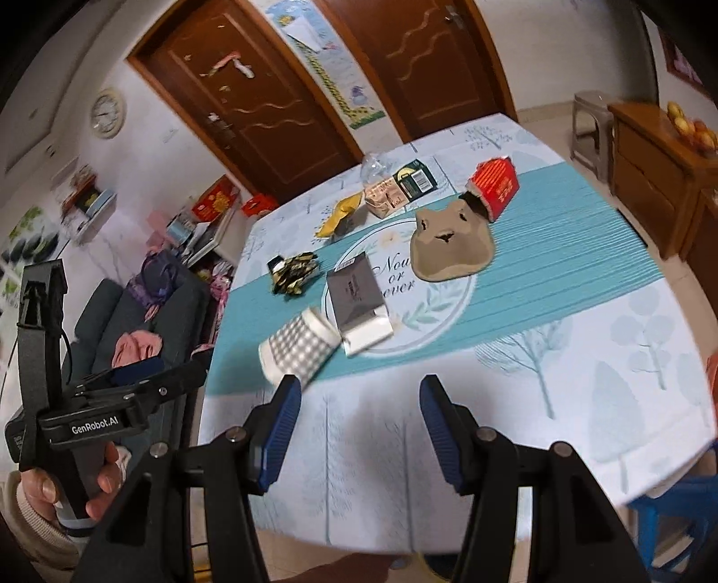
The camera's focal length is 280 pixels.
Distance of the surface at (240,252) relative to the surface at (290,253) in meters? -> 1.57
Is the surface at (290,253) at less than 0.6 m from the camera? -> yes
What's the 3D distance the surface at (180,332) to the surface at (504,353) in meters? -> 1.76
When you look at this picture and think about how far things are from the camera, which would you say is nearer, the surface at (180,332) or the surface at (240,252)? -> surface at (180,332)
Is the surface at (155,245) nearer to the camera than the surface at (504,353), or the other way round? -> surface at (504,353)
